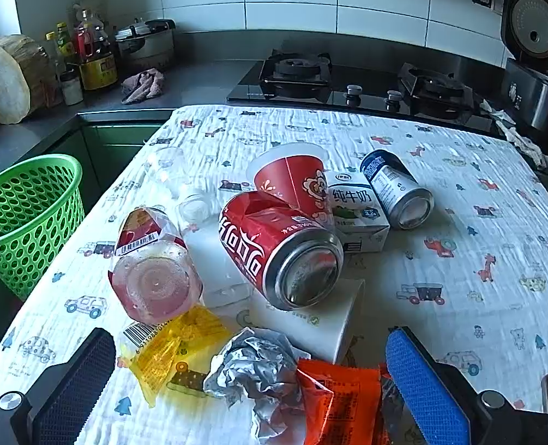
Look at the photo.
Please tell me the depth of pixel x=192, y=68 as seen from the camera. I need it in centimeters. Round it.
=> 107 centimeters
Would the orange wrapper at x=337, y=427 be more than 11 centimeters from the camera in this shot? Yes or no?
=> yes
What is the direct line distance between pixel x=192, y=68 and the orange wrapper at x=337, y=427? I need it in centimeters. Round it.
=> 116 centimeters
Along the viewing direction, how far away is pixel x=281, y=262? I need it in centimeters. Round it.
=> 21 centimeters
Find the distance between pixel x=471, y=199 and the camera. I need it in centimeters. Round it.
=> 46 centimeters
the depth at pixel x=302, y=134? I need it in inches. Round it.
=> 24 inches
